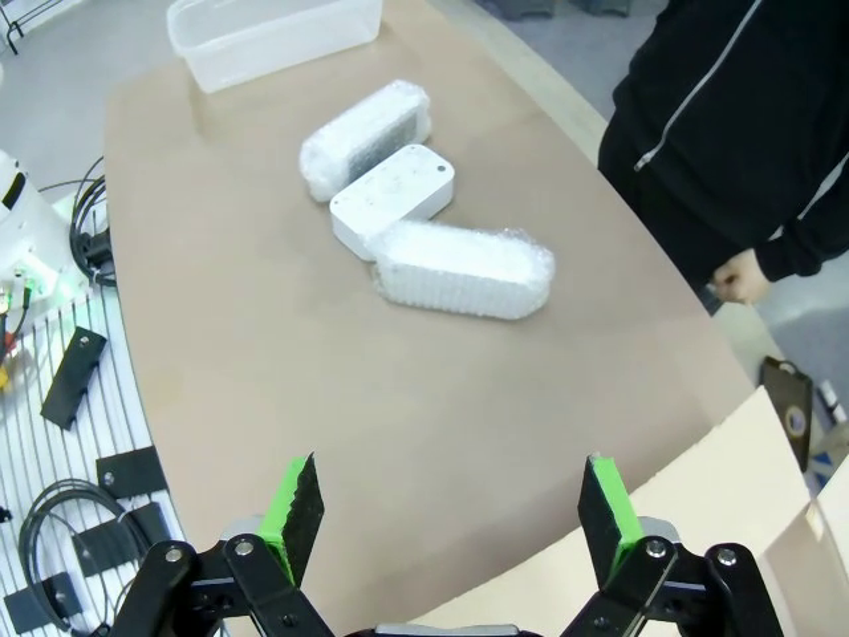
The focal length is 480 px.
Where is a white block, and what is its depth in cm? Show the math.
Position in the image: (411, 186)
Endpoints: (339, 238), (446, 161)
Span in pixels = √((446 - 339)² + (238 - 161)²) = 132 px
Actual span ≈ 14.3 cm
Distance from the camera = focal length × actual span / span in pixels = 480 × 14.3 / 132 = 52.0 cm
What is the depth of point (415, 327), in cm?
47.3
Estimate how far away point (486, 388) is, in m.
0.450
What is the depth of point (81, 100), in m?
1.910
